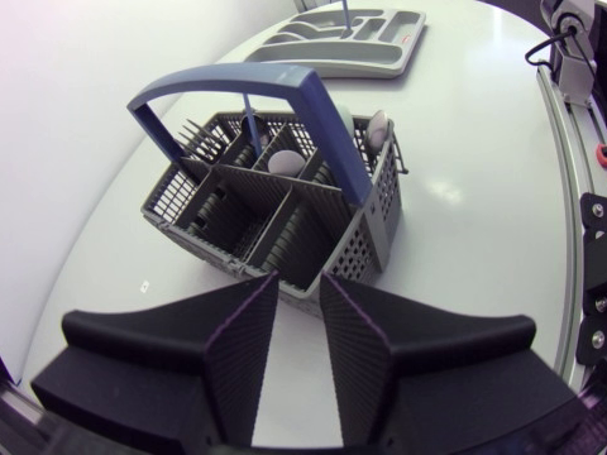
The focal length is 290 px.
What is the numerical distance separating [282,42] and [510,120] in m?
0.534

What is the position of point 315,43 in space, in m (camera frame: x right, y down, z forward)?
(0.025, -0.365, 0.486)

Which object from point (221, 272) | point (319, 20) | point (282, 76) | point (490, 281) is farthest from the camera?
point (319, 20)

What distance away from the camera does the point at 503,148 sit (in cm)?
28.0

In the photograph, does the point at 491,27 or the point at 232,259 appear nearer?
the point at 232,259

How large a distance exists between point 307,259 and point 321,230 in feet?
0.090

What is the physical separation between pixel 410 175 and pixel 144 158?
586mm

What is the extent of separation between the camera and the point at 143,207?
269mm

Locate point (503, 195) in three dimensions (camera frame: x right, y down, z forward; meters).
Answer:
(0.218, -0.031, 0.255)

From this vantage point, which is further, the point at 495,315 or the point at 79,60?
the point at 79,60

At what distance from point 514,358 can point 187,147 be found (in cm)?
33.0

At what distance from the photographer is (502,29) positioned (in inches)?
15.64

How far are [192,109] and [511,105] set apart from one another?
2.224 ft

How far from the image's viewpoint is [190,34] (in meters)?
0.705

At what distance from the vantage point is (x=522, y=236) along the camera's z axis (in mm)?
227

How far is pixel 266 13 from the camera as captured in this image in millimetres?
942

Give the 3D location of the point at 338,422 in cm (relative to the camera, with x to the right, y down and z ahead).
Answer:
(3.1, 17.4, 21.0)

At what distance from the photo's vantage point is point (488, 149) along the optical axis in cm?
28.8

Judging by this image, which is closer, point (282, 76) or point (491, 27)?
point (282, 76)

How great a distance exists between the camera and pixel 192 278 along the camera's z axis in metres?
0.353

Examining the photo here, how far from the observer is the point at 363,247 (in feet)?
0.686

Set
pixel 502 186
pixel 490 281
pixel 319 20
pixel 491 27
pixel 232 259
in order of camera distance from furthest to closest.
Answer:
1. pixel 319 20
2. pixel 491 27
3. pixel 502 186
4. pixel 490 281
5. pixel 232 259

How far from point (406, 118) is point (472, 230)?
192 millimetres
